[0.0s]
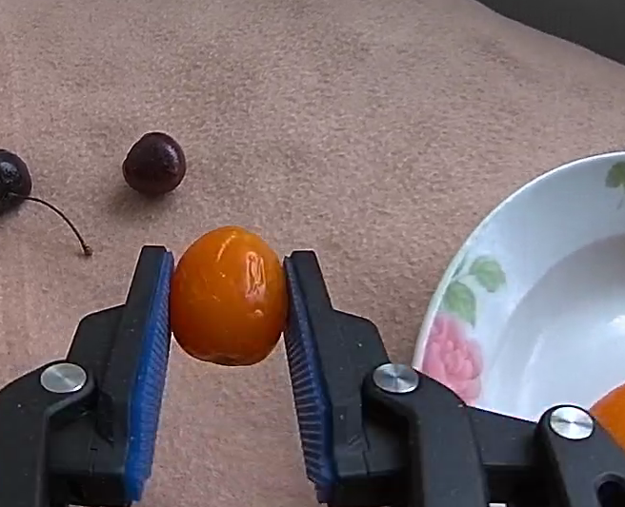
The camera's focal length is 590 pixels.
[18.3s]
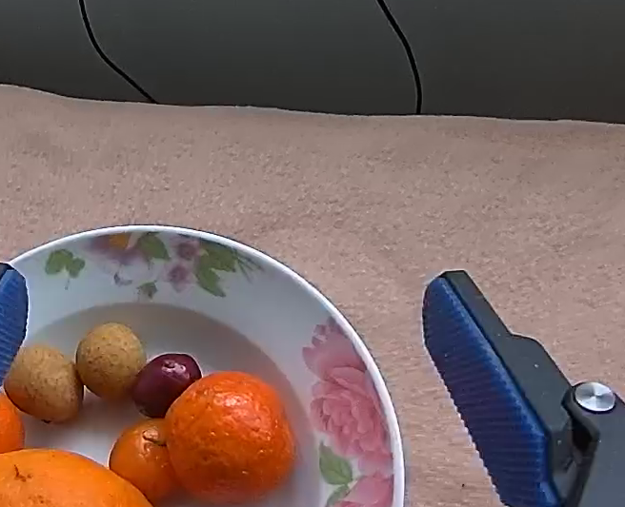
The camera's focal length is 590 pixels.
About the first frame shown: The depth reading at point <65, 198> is twenty-two centimetres.
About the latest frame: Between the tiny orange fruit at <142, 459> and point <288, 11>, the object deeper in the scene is point <288, 11>.
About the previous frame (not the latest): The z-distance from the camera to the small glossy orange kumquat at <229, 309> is eleven centimetres.
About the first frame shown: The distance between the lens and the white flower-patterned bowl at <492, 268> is seventeen centimetres.
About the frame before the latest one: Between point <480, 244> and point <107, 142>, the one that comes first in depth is point <480, 244>.
